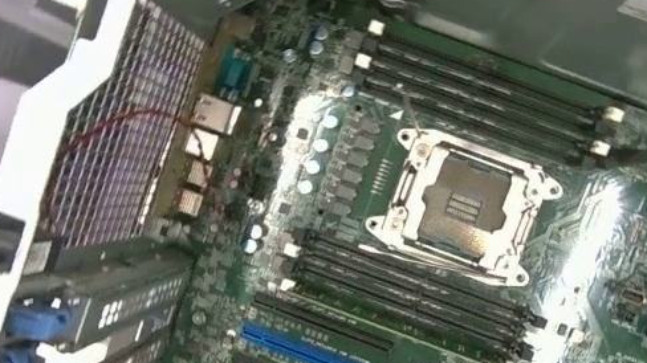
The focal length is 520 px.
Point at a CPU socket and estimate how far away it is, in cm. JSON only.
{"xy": [464, 206], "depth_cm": 31.2}
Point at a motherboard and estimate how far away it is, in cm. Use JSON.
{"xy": [405, 196], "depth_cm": 31.2}
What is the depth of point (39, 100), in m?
0.17
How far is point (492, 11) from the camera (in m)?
0.26
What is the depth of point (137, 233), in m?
0.28
